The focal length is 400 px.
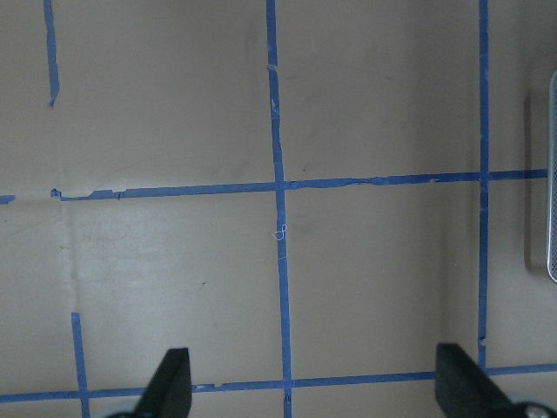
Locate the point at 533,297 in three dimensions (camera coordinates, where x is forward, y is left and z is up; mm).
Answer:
(485, -303, -110)

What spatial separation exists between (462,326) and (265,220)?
0.27 m

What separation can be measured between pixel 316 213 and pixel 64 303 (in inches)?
12.32

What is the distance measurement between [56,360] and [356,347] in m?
0.36

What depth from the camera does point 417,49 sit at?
1.477ft

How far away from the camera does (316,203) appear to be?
466 millimetres

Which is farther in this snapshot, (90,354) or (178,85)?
(90,354)

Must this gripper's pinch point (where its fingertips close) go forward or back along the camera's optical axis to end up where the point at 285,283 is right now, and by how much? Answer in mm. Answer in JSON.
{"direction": "forward", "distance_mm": 316}

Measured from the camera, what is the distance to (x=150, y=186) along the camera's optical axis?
1.507 ft

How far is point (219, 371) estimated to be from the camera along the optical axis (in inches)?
19.07

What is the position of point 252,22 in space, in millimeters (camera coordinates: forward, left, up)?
(443, 34, 203)

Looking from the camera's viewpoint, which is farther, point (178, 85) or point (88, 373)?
point (88, 373)

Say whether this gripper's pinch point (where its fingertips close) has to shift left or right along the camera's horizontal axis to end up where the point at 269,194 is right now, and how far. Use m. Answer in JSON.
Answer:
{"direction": "left", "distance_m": 0.027}

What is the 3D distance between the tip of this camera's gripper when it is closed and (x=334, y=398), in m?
0.38

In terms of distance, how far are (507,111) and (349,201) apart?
20.9 cm

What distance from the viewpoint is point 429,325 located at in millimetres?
485

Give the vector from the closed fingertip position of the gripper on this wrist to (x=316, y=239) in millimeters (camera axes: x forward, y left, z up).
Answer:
(311, -28, 21)

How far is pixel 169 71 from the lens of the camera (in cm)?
44.6

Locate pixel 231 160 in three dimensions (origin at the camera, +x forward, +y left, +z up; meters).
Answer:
(0.458, 0.060, 0.052)

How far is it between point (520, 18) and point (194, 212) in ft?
1.41

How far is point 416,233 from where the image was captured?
1.552 feet

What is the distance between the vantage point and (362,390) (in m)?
0.49

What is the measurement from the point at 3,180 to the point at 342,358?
1.461 ft

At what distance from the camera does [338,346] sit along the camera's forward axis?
485 millimetres
